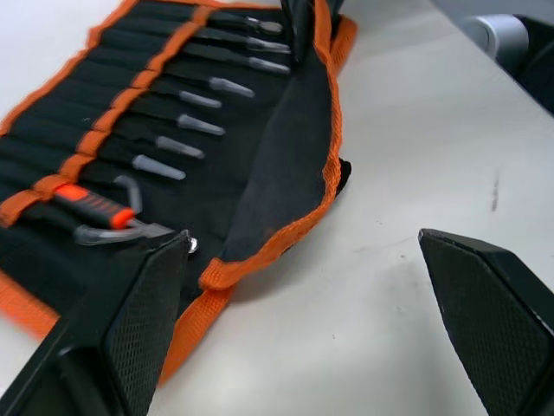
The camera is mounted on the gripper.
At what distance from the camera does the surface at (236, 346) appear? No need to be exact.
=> 11 cm
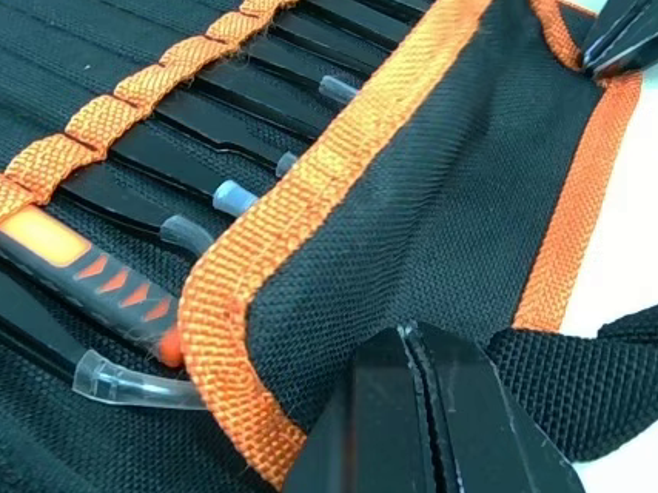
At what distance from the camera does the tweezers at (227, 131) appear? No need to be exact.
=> 13 cm
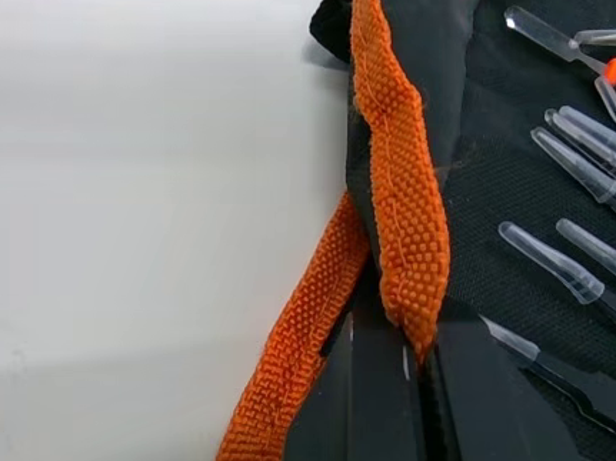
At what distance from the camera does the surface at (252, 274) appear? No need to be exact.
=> 11 cm
